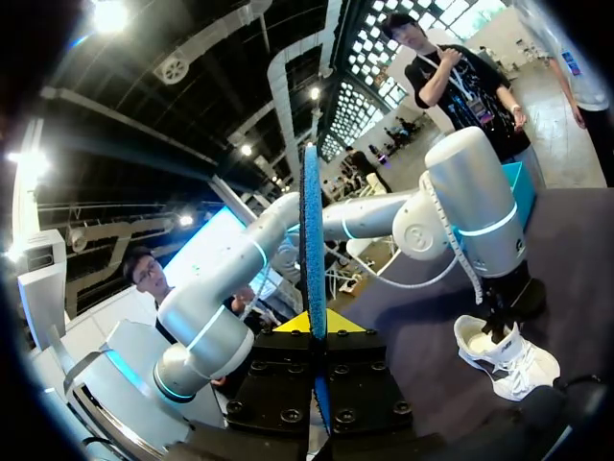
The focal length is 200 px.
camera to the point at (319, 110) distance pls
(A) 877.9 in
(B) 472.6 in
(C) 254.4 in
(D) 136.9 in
C
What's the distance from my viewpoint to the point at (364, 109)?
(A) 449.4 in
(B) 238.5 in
B
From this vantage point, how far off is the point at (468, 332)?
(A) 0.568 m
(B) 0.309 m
B
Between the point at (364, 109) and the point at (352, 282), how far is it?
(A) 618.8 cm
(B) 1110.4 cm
A
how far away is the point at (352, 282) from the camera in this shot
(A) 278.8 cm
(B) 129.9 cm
A
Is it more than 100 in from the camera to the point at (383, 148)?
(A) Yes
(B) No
A
